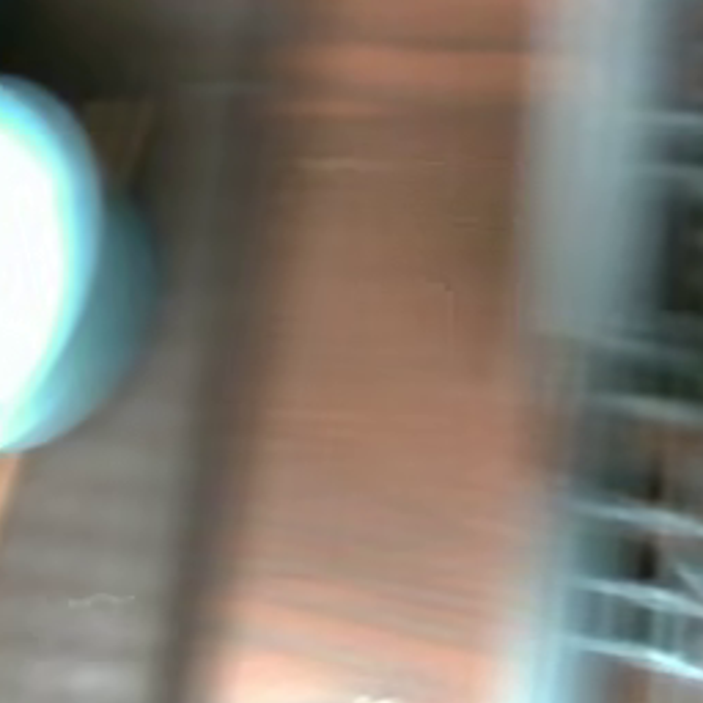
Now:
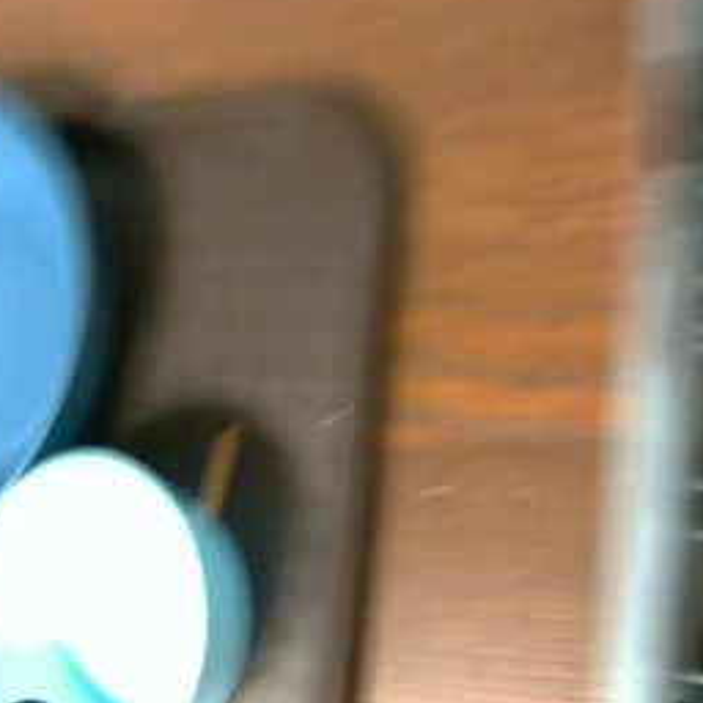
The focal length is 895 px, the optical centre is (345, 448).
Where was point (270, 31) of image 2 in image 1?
out of view
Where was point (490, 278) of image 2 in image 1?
out of view
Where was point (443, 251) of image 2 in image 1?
out of view
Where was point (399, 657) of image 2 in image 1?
[315, 348]
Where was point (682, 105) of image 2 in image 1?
out of view
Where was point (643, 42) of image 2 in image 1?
out of view
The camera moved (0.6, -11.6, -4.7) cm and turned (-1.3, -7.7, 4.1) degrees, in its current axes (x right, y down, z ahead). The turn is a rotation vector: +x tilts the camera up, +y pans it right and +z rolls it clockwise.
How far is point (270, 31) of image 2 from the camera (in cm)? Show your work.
Match in image 1: out of view, so can't triangulate
Estimated depth: about 37.2 cm
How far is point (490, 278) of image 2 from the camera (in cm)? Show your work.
Match in image 1: out of view, so can't triangulate
Estimated depth: about 32.8 cm
